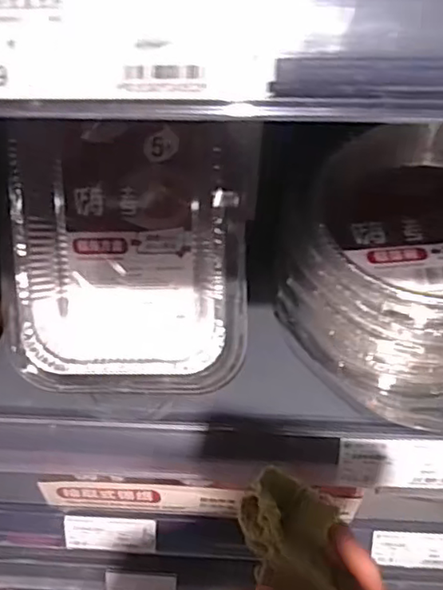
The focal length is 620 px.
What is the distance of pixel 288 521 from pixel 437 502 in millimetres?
350

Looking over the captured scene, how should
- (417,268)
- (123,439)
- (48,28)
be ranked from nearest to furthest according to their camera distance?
(48,28), (417,268), (123,439)

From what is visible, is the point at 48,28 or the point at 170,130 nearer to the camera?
the point at 48,28

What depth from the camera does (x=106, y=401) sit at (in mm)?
442

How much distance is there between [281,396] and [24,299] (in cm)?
19.2

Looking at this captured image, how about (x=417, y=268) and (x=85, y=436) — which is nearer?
(x=417, y=268)

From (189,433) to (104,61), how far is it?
28.2 centimetres

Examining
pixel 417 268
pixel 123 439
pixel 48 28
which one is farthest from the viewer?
pixel 123 439

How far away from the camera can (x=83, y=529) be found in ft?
1.992

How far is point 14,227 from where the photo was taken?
0.416 meters

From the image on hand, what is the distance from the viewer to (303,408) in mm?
447

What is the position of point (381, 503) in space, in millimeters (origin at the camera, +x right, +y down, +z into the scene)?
(160, 208, 600)

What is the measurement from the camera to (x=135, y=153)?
44.5 centimetres

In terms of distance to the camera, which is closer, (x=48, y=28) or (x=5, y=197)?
(x=48, y=28)

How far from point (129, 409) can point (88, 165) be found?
0.564 ft

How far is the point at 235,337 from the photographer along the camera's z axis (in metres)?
0.420

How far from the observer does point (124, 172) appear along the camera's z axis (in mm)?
448

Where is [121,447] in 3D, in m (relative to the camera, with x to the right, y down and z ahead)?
(-0.073, 0.112, 0.441)

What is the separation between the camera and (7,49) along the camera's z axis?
197mm

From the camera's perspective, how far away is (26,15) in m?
0.195

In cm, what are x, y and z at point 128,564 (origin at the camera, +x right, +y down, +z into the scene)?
(-12.5, 36.2, 78.9)

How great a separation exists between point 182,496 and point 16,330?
0.260 m

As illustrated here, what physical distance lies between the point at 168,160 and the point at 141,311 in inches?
4.10
